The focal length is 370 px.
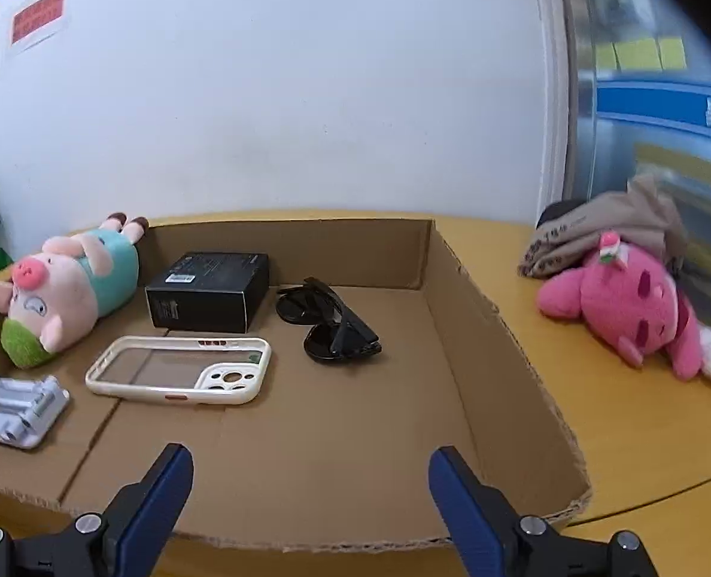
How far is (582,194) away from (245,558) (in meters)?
1.038

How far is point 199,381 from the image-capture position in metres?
0.248

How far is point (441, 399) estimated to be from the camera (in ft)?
0.835

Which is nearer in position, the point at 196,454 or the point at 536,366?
the point at 196,454

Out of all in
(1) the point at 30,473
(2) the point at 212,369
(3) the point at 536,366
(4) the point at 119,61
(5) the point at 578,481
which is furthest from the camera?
(4) the point at 119,61

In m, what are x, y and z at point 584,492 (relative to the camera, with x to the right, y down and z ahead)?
(0.086, 0.067, 0.098)

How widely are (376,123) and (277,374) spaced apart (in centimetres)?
70.3

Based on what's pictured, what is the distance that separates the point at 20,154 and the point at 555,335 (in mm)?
1347

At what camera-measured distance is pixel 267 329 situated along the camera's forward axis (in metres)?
0.330

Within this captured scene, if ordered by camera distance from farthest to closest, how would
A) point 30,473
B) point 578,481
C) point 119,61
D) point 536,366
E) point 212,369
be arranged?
point 119,61
point 536,366
point 212,369
point 30,473
point 578,481

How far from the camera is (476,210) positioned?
891 mm

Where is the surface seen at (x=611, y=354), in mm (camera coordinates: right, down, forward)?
(286, 58, 330)

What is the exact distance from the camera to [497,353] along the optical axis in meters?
0.201

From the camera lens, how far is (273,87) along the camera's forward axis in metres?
0.747

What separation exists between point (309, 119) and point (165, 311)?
2.074 ft

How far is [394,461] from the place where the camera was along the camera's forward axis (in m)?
0.199

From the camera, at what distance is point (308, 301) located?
353 mm

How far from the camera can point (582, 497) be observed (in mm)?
96

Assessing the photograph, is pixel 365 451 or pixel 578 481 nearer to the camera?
pixel 578 481

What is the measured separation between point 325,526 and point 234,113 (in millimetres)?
853

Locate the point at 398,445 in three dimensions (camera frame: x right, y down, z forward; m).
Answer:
(0.029, 0.096, 0.212)

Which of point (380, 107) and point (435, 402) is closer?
point (435, 402)

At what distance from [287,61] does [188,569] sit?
89.5cm
